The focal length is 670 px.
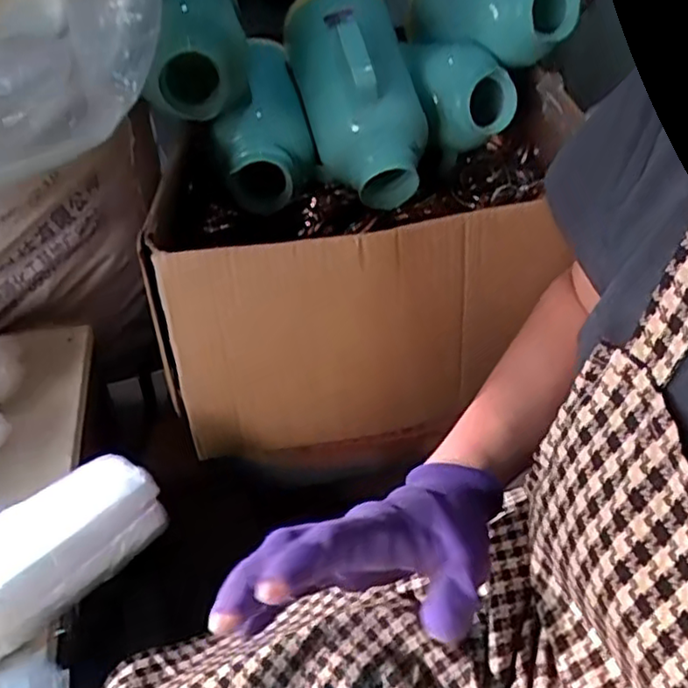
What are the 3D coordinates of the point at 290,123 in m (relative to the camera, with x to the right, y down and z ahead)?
(-0.064, -0.264, 0.811)

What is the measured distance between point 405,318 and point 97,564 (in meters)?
0.313

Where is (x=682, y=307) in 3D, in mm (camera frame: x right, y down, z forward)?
(135, -14, 265)

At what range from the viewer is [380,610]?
1.426 feet

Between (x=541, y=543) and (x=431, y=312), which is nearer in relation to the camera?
(x=541, y=543)

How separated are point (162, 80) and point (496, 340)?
43.9cm

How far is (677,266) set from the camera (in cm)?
26.5

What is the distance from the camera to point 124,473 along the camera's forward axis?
52.7 cm

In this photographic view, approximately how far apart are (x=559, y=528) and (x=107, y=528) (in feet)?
1.099

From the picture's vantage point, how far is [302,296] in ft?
1.818

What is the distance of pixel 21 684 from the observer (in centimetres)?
43.8

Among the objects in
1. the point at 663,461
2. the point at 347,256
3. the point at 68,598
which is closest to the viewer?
the point at 663,461

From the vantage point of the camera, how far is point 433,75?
0.821 m

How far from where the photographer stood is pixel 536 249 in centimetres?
60.5

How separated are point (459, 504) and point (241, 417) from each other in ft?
0.837

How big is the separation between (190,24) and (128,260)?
290 mm

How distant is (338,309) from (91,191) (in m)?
0.362

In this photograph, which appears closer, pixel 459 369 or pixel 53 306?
pixel 459 369

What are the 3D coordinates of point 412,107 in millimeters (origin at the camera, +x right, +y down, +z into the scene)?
(80, -275, 782)

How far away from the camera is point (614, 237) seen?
1.065 ft

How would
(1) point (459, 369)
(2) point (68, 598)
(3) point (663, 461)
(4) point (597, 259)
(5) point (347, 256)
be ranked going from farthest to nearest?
(1) point (459, 369) > (5) point (347, 256) > (2) point (68, 598) > (4) point (597, 259) > (3) point (663, 461)

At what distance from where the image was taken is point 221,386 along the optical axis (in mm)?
553

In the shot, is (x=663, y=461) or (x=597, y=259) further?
(x=597, y=259)
